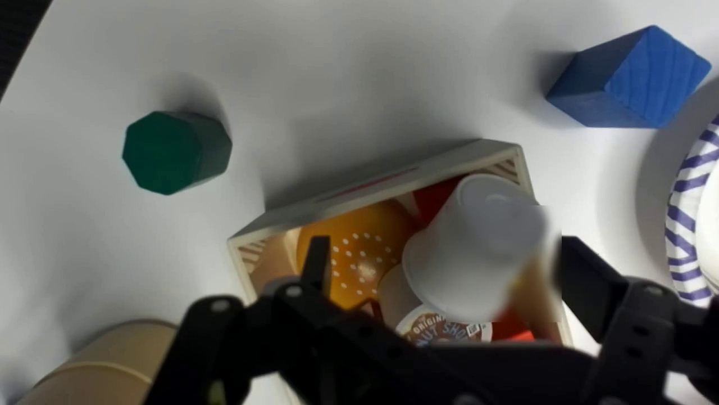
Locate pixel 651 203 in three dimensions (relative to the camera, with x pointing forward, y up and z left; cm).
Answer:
(23.0, 0.0, -16.1)

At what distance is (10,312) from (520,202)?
0.301m

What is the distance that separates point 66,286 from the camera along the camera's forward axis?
0.250 m

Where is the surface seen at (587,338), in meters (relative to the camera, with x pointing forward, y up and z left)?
(0.245, -0.080, -0.133)

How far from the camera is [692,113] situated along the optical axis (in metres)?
0.220

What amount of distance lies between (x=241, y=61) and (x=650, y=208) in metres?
0.240

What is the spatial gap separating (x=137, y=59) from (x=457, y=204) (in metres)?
0.190

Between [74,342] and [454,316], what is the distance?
0.241 m

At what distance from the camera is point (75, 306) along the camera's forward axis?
0.252 m

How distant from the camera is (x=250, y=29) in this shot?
0.714 feet

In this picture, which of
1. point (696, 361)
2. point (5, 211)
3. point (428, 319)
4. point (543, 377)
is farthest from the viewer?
point (5, 211)

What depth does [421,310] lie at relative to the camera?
0.596 ft

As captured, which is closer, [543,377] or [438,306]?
[543,377]

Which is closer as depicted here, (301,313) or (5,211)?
(301,313)

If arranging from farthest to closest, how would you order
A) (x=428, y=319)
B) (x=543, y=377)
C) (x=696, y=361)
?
(x=428, y=319)
(x=696, y=361)
(x=543, y=377)

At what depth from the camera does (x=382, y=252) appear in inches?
8.41

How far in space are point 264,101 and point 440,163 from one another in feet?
0.336

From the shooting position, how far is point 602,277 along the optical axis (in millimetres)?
127

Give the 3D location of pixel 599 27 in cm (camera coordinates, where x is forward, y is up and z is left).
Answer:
(21.3, 9.1, -12.2)

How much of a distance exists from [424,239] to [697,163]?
15.6 centimetres

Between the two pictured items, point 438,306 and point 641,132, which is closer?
point 438,306

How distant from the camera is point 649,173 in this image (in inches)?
8.94

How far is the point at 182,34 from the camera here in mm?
219
